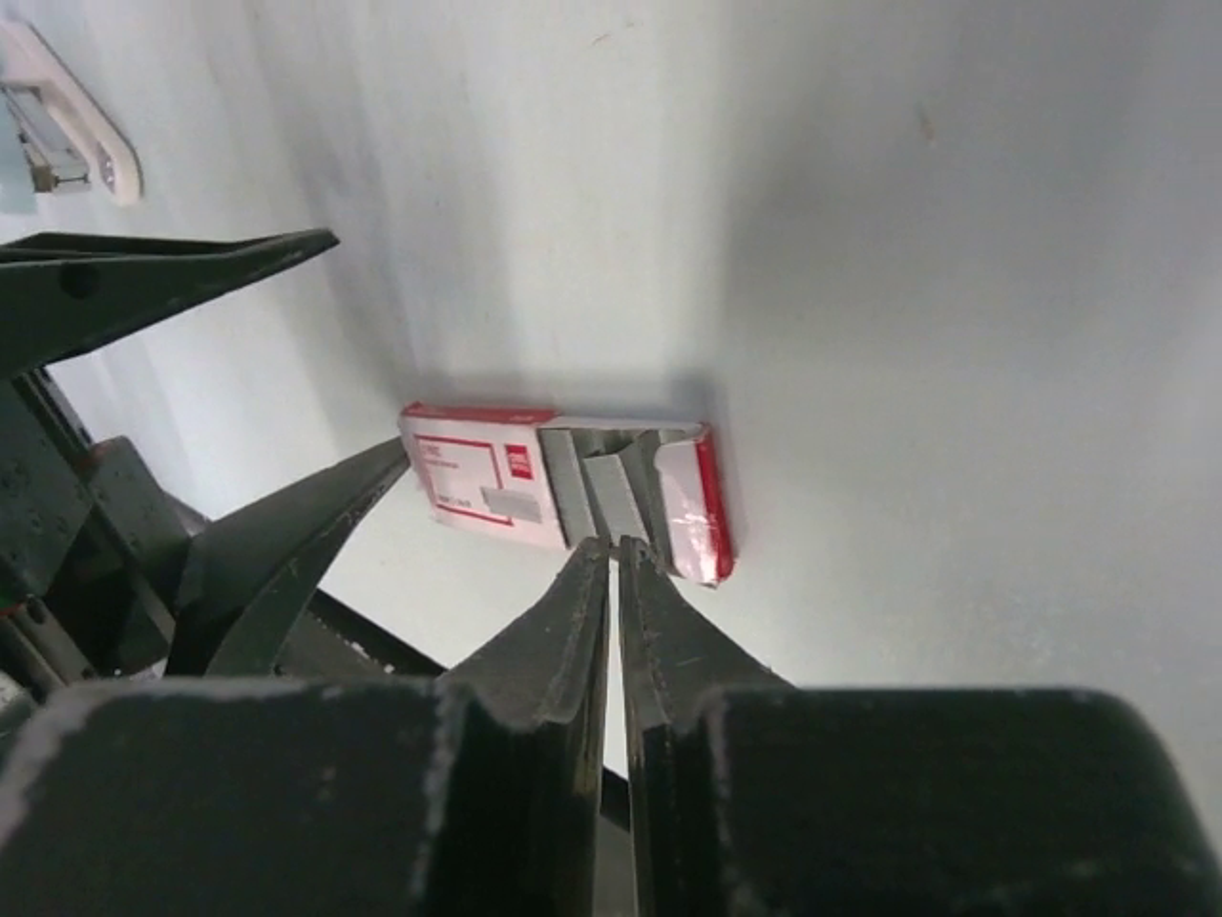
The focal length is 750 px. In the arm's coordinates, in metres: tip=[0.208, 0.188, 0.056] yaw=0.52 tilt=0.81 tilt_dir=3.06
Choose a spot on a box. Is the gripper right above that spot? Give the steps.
Box: at (537, 476)
Spot straight below the gripper: (716, 482)
Offset right in the image ≈ -0.052 m
Offset up in the image ≈ -0.013 m
Image right, in the arm's axes = (cos(yaw), sin(yaw)) = (cos(0.52), sin(0.52)) = (0.868, 0.497)
Image up, in the arm's axes = (-sin(yaw), cos(yaw)) = (-0.497, 0.868)
Move = offset right · image right + offset up · image up = -0.052 · (0.868, 0.497) + (-0.013) · (-0.497, 0.868) = (-0.039, -0.037) m
Target = tip + move = (0.208, 0.188) + (-0.039, -0.037) = (0.169, 0.151) m
Distance to move = √((-0.039)² + (-0.037)²) = 0.054 m
Lined up (within 0.02 m)? 0.054 ≥ 0.02, so no
